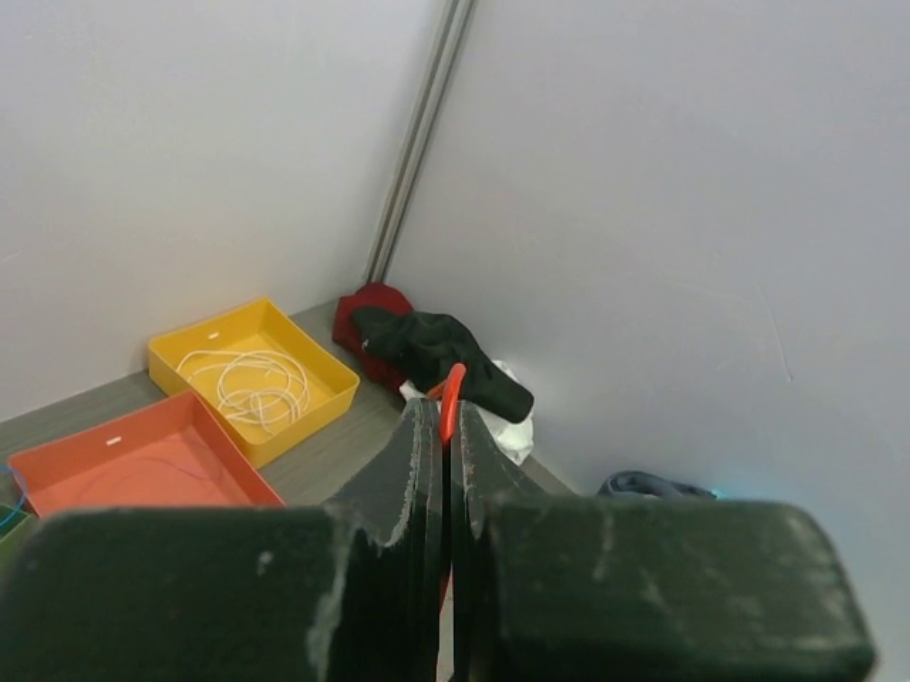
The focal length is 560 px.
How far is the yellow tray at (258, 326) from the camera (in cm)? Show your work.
Real span ≈ 21.3 cm
Edge pixels: (193, 326), (316, 430)
Apparent span = √((316 − 193)² + (430 − 326)²) = 161 px
Depth = focal length × real span / apparent span = 560 × 21.3 / 161 = 74.1 cm
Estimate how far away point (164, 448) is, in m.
0.645
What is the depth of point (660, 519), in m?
0.033
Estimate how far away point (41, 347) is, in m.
0.585
